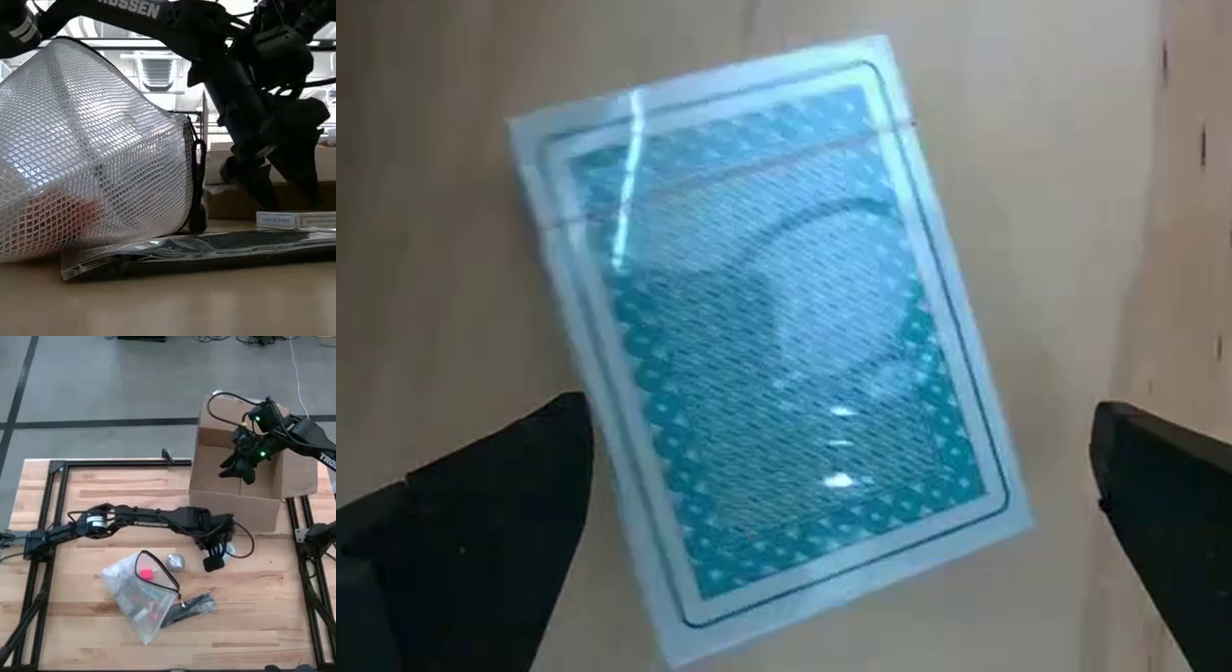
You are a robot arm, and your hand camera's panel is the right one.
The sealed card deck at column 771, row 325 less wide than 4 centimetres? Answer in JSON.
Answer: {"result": false}
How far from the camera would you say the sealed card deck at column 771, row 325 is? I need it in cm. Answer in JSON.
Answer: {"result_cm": 10.3}
